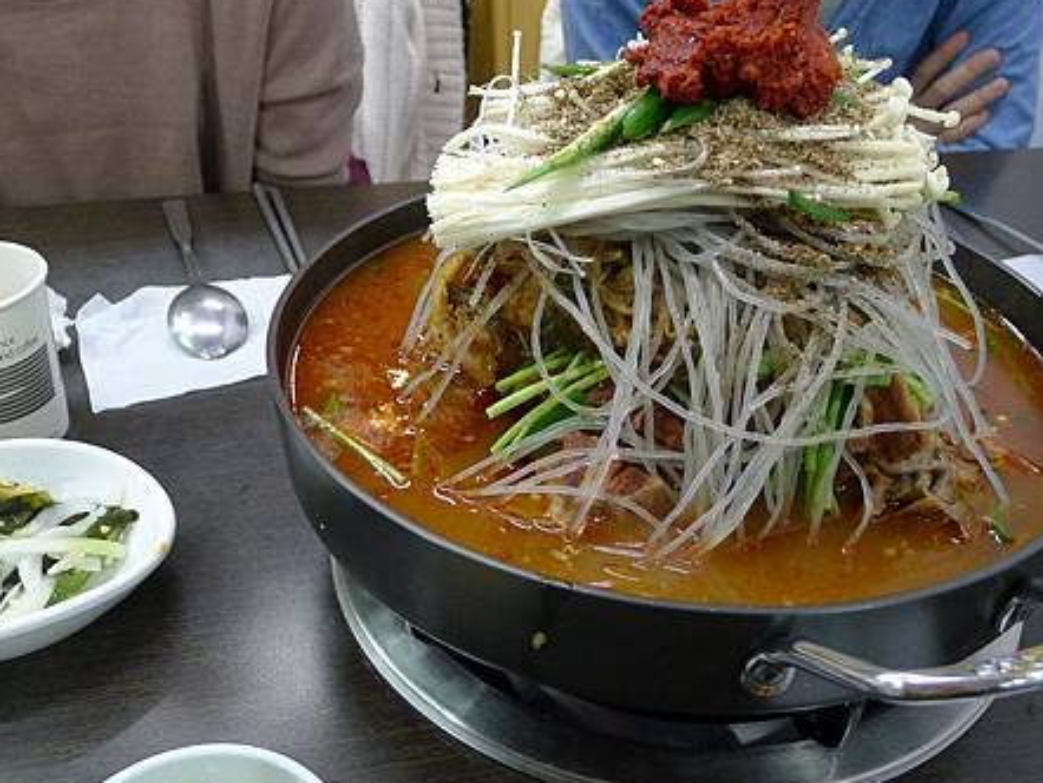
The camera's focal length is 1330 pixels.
The white glass noodle pile lies at roughly 44 centimetres from the camera.
The black hot pot lies at roughly 38 centimetres from the camera.
The metal pot stand lies at roughly 46 centimetres from the camera.
Point (588,293) lies at roughly 46 centimetres from the camera.
